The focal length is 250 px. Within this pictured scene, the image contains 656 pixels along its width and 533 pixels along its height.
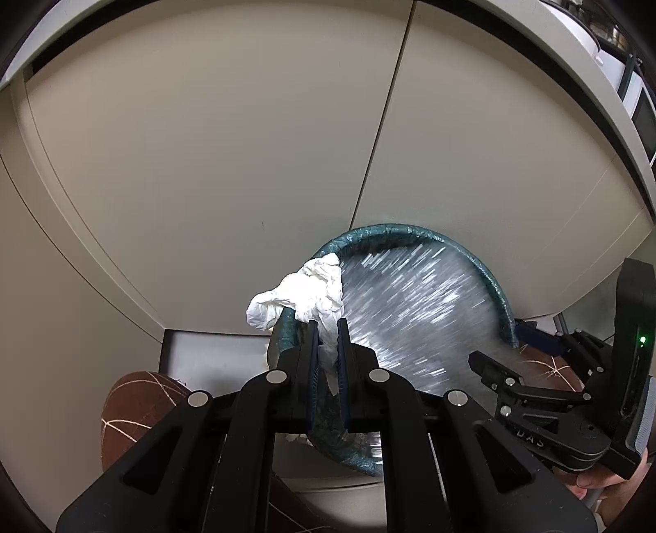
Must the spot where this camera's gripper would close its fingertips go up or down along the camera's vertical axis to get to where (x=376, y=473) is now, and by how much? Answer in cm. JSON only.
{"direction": "down", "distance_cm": 14.0}

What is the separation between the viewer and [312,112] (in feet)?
0.582

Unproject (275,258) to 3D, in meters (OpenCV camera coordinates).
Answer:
(-0.069, -0.016, 0.345)

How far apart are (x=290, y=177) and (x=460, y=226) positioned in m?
0.228

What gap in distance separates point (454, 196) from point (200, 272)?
1.225ft

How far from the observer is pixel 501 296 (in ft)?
0.864

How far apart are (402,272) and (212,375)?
1.787 feet

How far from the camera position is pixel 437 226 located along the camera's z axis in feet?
0.989

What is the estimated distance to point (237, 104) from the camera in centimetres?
16.1

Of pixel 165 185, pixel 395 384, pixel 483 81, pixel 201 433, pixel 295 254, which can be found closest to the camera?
pixel 201 433

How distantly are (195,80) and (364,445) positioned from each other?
1.090 feet

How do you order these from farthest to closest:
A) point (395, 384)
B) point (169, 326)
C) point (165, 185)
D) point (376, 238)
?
point (169, 326) → point (376, 238) → point (165, 185) → point (395, 384)

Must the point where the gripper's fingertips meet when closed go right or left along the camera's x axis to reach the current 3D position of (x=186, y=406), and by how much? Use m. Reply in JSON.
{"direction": "left", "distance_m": 0.042}

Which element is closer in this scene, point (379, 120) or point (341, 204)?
point (379, 120)

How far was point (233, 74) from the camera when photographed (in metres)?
0.138

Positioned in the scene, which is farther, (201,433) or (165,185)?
(165,185)

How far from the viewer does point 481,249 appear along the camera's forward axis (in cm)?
34.6

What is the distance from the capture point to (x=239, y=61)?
5.11 inches

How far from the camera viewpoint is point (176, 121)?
16.0 cm

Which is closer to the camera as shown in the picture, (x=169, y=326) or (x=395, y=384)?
(x=395, y=384)

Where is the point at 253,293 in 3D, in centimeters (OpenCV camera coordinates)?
(-12.5, 4.2, 42.6)

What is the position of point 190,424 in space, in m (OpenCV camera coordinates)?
(-0.038, 0.043, 0.053)

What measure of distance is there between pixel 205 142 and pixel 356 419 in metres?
0.231

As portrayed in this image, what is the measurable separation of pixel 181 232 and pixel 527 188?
17.72 inches

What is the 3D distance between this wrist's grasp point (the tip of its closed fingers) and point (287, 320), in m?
0.102

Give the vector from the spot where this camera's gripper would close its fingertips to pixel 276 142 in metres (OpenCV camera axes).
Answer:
(-0.043, -0.146, 0.069)

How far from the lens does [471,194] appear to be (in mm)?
252
